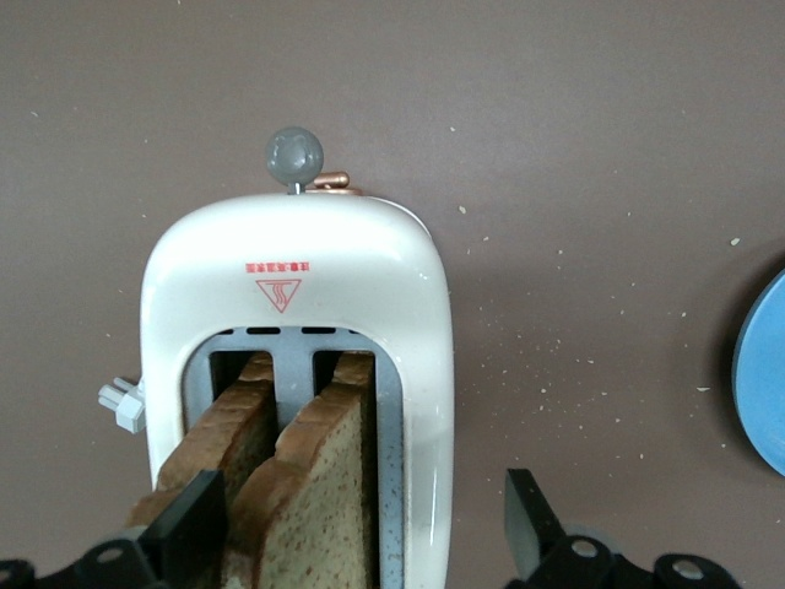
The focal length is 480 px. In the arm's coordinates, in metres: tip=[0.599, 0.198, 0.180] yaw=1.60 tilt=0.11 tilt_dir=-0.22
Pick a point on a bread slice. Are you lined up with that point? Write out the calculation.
Bread slice: at (301, 533)
Going straight down, the gripper lands at: (373, 435)
Offset right in the picture ≈ -0.020 m
Offset up in the picture ≈ -0.010 m
Picture right, in the arm's axes = (cos(yaw), sin(yaw)) = (cos(1.60), sin(1.60)) = (-0.029, 1.000)
Picture up, in the arm's axes = (-sin(yaw), cos(yaw)) = (-1.000, -0.029)
Move = offset right * picture right + offset up * picture up = -0.020 * (-0.029, 1.000) + (-0.010) * (-1.000, -0.029) = (0.011, -0.020) m
Target = tip + move = (0.599, 0.198) + (0.011, -0.020) = (0.610, 0.178) m
Distance to move = sqrt(0.011^2 + (-0.020)^2) = 0.023 m
Lined up (within 0.02 m)? 0.023 >= 0.02, so no
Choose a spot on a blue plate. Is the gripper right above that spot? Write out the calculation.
Blue plate: at (758, 361)
Going straight down, the gripper lands at: (373, 435)
Offset right in the picture ≈ 0.267 m
Offset up in the picture ≈ -0.020 m (measured in the arm's xy plane; from this camera angle, the point appears above the landing spot)
Picture right, in the arm's axes = (cos(yaw), sin(yaw)) = (cos(1.60), sin(1.60)) = (-0.029, 1.000)
Picture up, in the arm's axes = (-sin(yaw), cos(yaw)) = (-1.000, -0.029)
Move = offset right * picture right + offset up * picture up = 0.267 * (-0.029, 1.000) + (-0.020) * (-1.000, -0.029) = (0.012, 0.268) m
Target = tip + move = (0.599, 0.198) + (0.012, 0.268) = (0.611, 0.466) m
Distance to move = sqrt(0.012^2 + 0.268^2) = 0.268 m
Lined up (within 0.02 m)? 0.268 >= 0.02, so no
